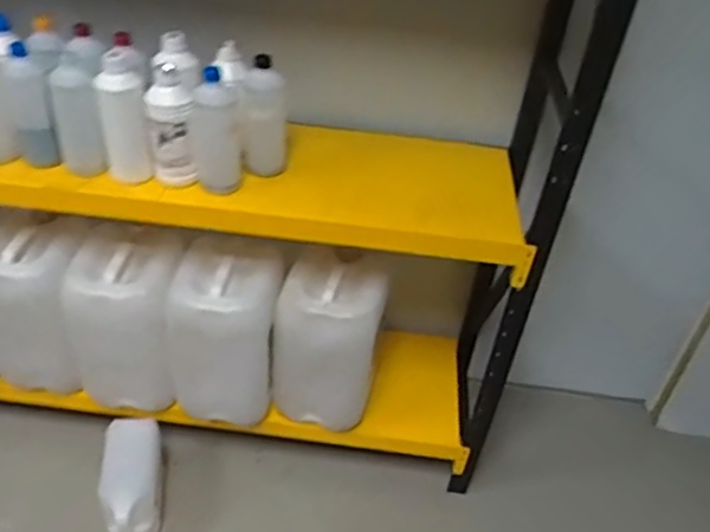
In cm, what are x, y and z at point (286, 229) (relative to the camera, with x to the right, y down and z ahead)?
(-13.8, -6.7, 137.9)

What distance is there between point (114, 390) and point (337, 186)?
0.723 metres

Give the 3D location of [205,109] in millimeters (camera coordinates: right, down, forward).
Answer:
(-277, -282, 1281)

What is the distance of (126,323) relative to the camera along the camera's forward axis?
146.5cm

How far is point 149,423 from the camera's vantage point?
1.624m

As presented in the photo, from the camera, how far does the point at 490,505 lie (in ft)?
5.723

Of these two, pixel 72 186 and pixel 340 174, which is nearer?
pixel 72 186

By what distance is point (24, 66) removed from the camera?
4.154 feet

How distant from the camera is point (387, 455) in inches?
68.85

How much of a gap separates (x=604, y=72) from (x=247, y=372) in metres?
0.936

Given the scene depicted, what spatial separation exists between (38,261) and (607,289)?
1.464m

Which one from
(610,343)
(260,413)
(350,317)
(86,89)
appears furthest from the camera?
(610,343)

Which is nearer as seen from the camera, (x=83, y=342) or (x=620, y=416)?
(x=83, y=342)

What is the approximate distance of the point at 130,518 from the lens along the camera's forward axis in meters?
1.469

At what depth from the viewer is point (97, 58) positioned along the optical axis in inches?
48.76

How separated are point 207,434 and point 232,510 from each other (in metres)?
0.205

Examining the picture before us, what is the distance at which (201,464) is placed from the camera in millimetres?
1703

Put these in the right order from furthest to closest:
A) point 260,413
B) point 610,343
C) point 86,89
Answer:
point 610,343 → point 260,413 → point 86,89

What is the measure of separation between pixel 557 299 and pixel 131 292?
1179 mm

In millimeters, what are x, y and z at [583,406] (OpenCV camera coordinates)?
(691, 432, 2056)

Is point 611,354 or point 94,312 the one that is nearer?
point 94,312

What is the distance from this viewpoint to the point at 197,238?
1589 millimetres

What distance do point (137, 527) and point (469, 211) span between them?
103.6cm
